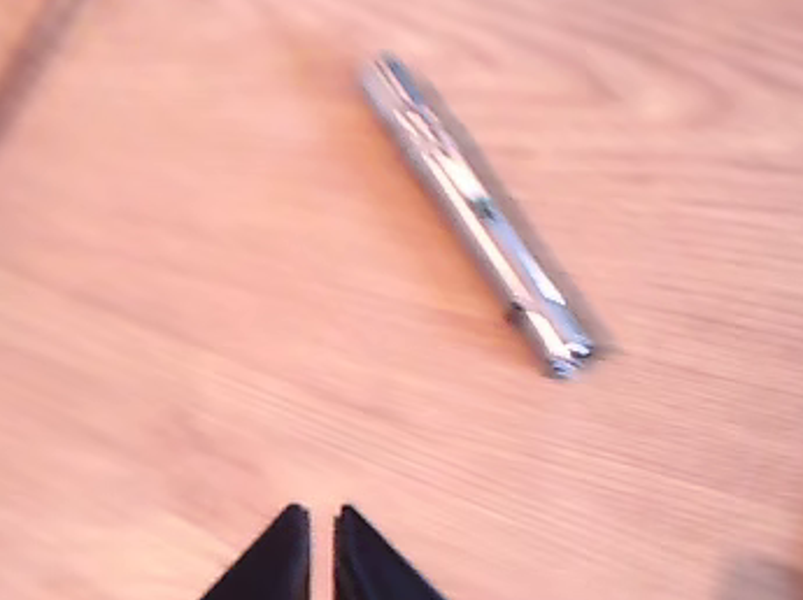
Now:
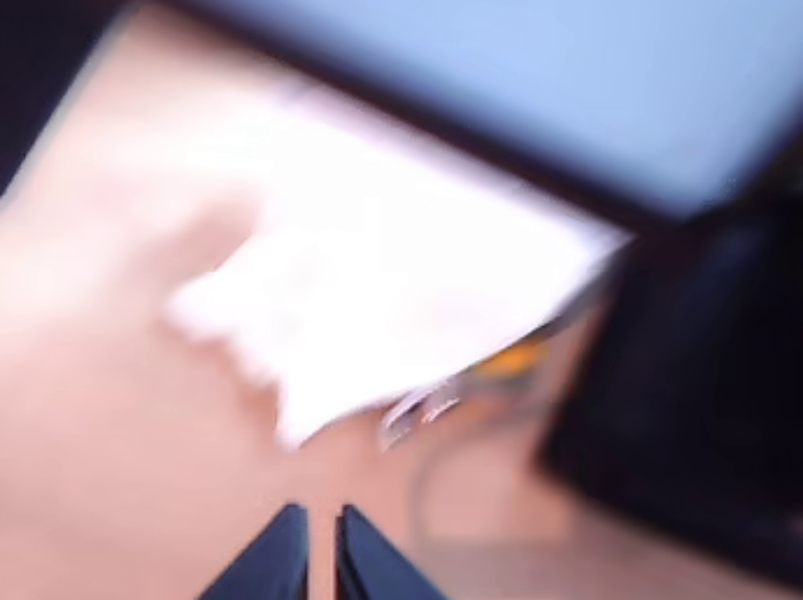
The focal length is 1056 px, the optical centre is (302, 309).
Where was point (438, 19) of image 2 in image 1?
out of view
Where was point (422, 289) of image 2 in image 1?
out of view
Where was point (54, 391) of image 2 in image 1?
out of view
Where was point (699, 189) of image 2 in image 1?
out of view
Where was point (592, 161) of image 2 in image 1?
out of view
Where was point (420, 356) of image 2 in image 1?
out of view
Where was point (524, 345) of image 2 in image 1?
out of view
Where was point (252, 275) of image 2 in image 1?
out of view
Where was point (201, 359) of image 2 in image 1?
out of view
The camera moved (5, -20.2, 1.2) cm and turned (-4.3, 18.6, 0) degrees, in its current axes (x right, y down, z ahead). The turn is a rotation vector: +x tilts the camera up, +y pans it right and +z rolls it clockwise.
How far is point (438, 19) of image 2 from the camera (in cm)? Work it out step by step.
Same point in image 1: out of view, so can't triangulate
Depth ~ 19.7 cm
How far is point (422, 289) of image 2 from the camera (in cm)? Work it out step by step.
Same point in image 1: out of view, so can't triangulate
Depth ~ 30.1 cm
